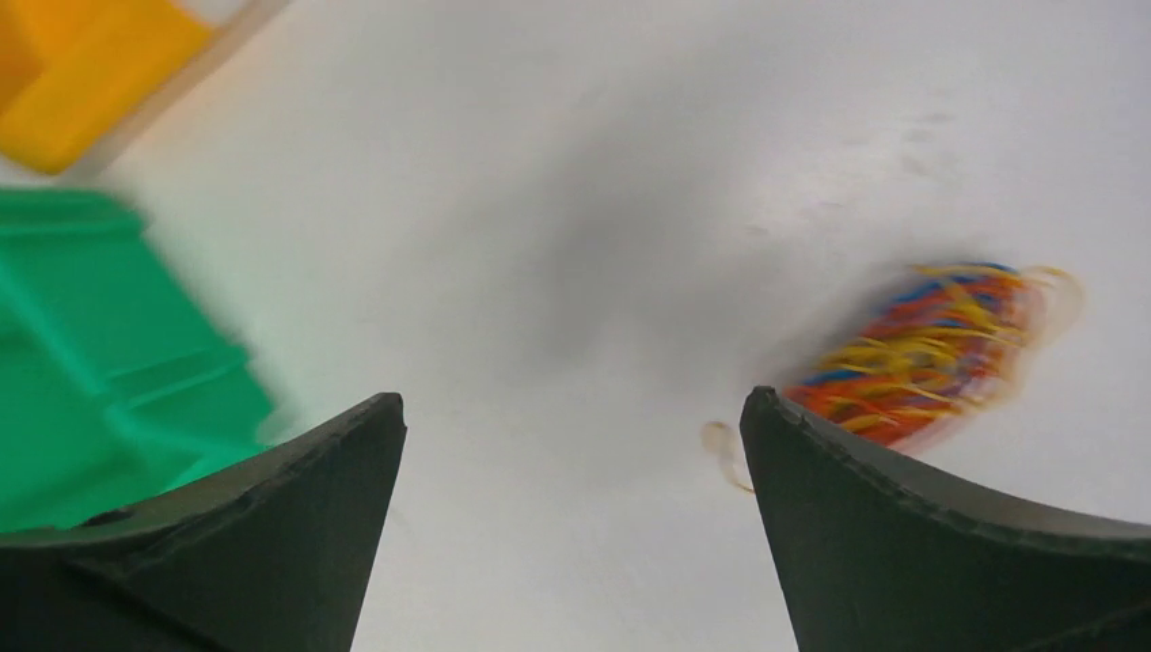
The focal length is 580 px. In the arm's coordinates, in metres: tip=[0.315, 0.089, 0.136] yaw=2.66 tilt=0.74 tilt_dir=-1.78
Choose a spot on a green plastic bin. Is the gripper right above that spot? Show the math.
Green plastic bin: at (133, 400)
Going straight down, the gripper lands at: (632, 318)
Offset right in the picture ≈ -0.194 m
Offset up in the picture ≈ -0.029 m
Picture right, in the arm's axes = (cos(yaw), sin(yaw)) = (cos(2.66), sin(2.66)) = (-0.886, 0.463)
Picture up, in the arm's axes = (-sin(yaw), cos(yaw)) = (-0.463, -0.886)
Move = offset right · picture right + offset up · picture up = -0.194 · (-0.886, 0.463) + (-0.029) · (-0.463, -0.886) = (0.185, -0.064) m
Goal = tip + move = (0.315, 0.089) + (0.185, -0.064) = (0.500, 0.025) m
Distance to move = √(0.185² + (-0.064)²) = 0.196 m
Lined up (within 0.02 m)? 0.196 ≥ 0.02, so no
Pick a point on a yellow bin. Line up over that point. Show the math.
Yellow bin: at (90, 50)
Going straight down, the gripper lands at: (632, 318)
Offset right in the picture ≈ -0.229 m
Offset up in the picture ≈ 0.116 m
Picture right, in the arm's axes = (cos(yaw), sin(yaw)) = (cos(2.66), sin(2.66)) = (-0.886, 0.463)
Picture up, in the arm's axes = (-sin(yaw), cos(yaw)) = (-0.463, -0.886)
Move = offset right · picture right + offset up · picture up = -0.229 · (-0.886, 0.463) + 0.116 · (-0.463, -0.886) = (0.149, -0.209) m
Goal = tip + move = (0.315, 0.089) + (0.149, -0.209) = (0.464, -0.120) m
Distance to move = √(0.149² + (-0.209)²) = 0.257 m
Lined up before the move (within 0.02 m)? 0.257 ≥ 0.02, so no
